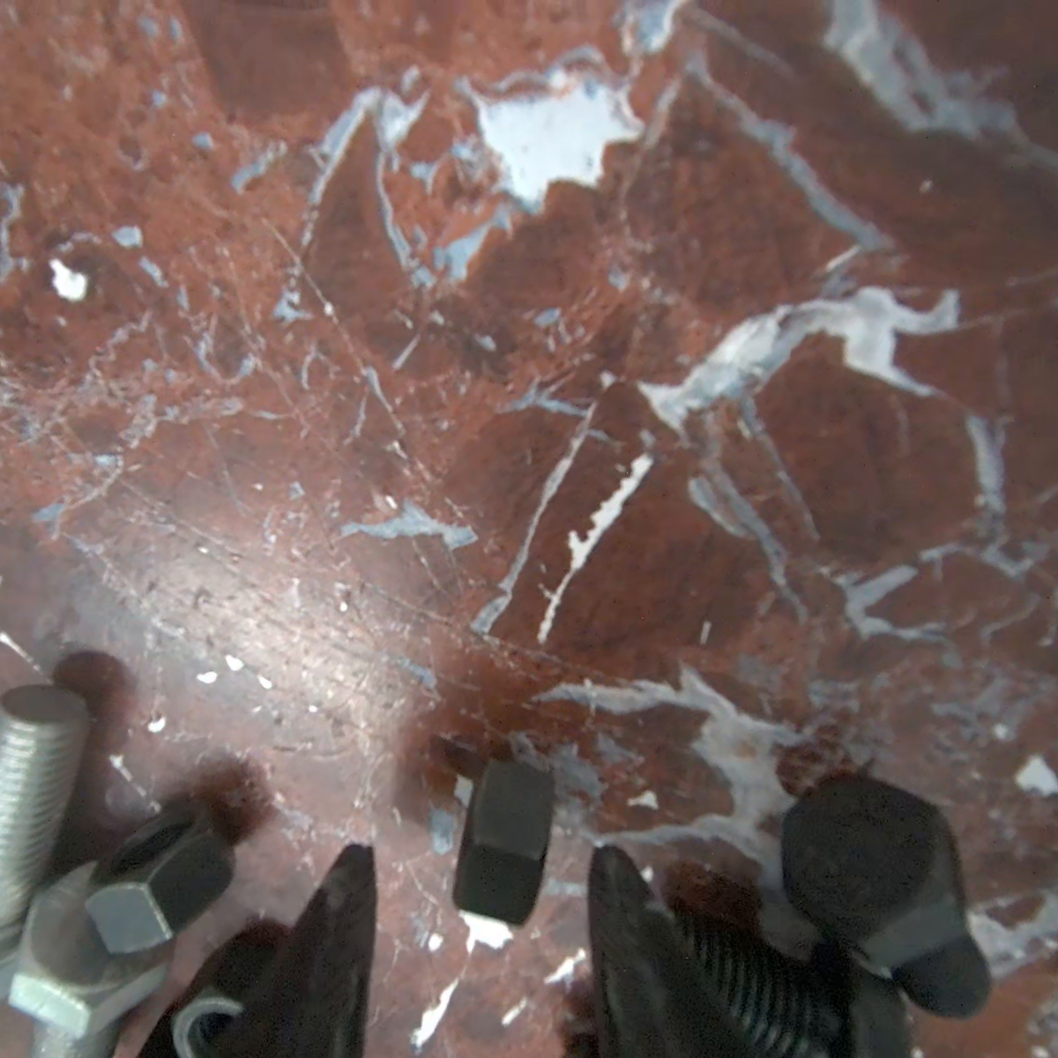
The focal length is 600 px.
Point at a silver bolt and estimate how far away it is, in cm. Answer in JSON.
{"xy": [34, 733], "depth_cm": 9.9}
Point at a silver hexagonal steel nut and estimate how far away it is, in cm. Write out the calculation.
Pixel: (164, 875)
Endpoints: (124, 843), (190, 921)
Apparent span = sqrt((190 - 124)**2 + (921 - 843)**2) = 102 px
Actual span ~ 1.7 cm
Depth = focal length * actual span / apparent span = 600 * 1.7 / 102 = 10.0 cm
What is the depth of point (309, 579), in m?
0.10
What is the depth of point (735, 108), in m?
0.08
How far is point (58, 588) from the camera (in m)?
0.11
